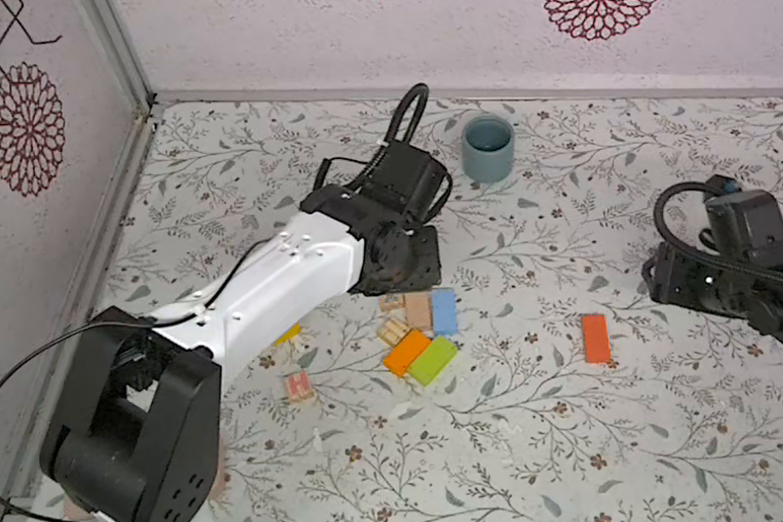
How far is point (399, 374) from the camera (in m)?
0.934
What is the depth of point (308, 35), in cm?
119.3
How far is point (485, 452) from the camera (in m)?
0.875
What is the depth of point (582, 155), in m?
1.170
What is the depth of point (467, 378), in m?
0.934
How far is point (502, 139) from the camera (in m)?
1.091
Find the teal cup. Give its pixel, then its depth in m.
(487, 155), 1.104 m
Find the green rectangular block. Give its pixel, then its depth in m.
(428, 366), 0.936 m
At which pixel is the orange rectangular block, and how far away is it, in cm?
(412, 346), 95.6 cm
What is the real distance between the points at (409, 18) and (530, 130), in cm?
25.4
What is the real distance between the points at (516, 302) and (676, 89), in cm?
50.7
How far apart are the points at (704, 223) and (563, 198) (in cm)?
20.2
